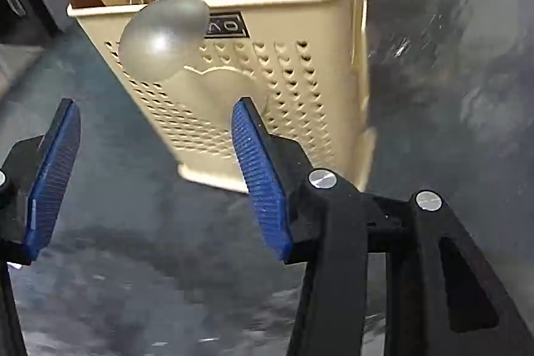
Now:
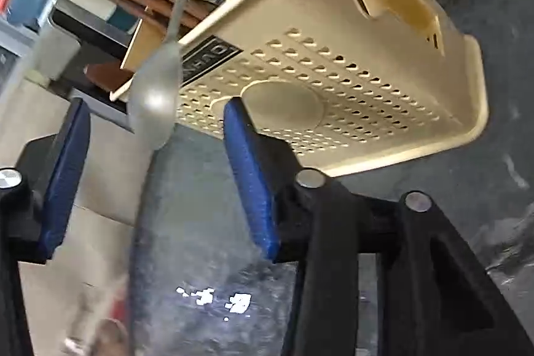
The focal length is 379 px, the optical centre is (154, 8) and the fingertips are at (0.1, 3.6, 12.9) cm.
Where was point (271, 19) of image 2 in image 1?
[297, 26]
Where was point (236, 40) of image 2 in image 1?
[253, 27]
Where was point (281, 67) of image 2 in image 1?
[264, 67]
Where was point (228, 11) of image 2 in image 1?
[271, 2]
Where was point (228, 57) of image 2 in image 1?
[231, 36]
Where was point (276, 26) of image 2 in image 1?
[295, 34]
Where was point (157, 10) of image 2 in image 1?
out of view
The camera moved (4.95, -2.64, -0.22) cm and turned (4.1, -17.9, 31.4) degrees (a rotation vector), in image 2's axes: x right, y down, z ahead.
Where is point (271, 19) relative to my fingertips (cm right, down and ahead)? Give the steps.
In image 1: (297, 26)
Lens distortion: small
Corrected for the turn = (297, 26) rotated by (-4.1, 17.9, -31.4) degrees = (442, -70)
Disparity in x = 442 - 271 = 171 px
Pixels from centre = 442 - 154 = 288 px
Depth = (focal length · move right - pixels from centre · move ahead) / disparity = (379 · 4.95 - 288 · (-0.22)) / 171 = (1876.05 - (-63.36)) / 171 = 1939.41 / 171 = 11.3 cm
Right of the camera = (x - centre x) · depth / focal length = (271 - 154) · 11.3 / 379 = 3.5 cm
Down from the camera = (y - centre y) · depth / focal length = (19 - 8) · 11.3 / 379 = 0.3 cm
Offset = (right, down, depth) - fingertips = (3.5, 0.3, 11.3) - (0.1, 3.6, 12.9) = (3.4, -3.3, -1.6) cm
Between the fingers? no
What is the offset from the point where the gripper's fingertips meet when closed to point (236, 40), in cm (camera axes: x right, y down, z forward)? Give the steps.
In image 1: (253, 27)
Lens distortion: small
Corrected for the turn = (253, 27) rotated by (-4.1, 17.9, -31.4) degrees = (392, -40)
Disparity in x = 392 - 236 = 156 px
Pixels from centre = 392 - 154 = 238 px
Depth = (focal length · move right - pixels from centre · move ahead) / disparity = (379 · 4.95 - 238 · (-0.22)) / 156 = (1876.05 - (-52.36)) / 156 = 1928.41 / 156 = 12.4 cm
Right of the camera = (x - centre x) · depth / focal length = (236 - 154) · 12.4 / 379 = 2.7 cm
Down from the camera = (y - centre y) · depth / focal length = (40 - 8) · 12.4 / 379 = 1.0 cm
Offset = (right, down, depth) - fingertips = (2.7, 1.0, 12.4) - (0.1, 3.6, 12.9) = (2.6, -2.6, -0.5) cm
Between the fingers? no
